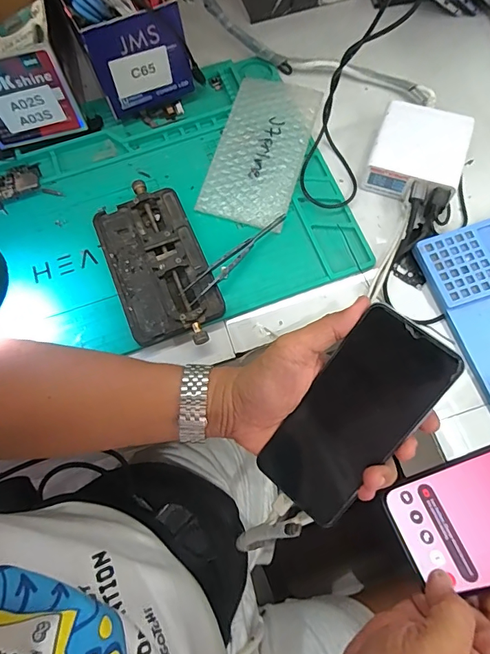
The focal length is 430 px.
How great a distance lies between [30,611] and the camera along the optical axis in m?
0.227

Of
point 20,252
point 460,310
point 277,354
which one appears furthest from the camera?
point 20,252

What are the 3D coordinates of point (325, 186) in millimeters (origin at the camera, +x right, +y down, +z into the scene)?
(83, -144, 443)

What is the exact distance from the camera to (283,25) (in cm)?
54.7

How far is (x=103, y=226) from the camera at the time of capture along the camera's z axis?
42.7 cm

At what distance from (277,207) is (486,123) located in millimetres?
266

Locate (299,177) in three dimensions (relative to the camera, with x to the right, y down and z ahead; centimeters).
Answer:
(5.7, -15.4, 44.5)

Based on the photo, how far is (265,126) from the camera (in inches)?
17.91

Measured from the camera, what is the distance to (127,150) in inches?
18.37

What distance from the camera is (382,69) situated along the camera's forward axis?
493mm

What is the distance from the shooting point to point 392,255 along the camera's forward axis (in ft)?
1.329

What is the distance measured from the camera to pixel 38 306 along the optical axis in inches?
16.35

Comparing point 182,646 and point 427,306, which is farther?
point 427,306

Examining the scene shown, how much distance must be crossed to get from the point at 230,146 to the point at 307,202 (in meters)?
0.100

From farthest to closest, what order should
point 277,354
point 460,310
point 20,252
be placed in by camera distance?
point 20,252 > point 460,310 > point 277,354

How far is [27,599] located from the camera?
224 millimetres

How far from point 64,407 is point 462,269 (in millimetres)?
367

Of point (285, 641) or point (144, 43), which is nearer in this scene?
point (144, 43)

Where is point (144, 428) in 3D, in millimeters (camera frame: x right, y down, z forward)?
(-81, 82, 346)

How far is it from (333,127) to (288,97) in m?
0.059

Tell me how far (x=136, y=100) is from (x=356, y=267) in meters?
0.294

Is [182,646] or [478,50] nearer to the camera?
[182,646]

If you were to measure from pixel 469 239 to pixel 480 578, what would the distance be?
0.286 m
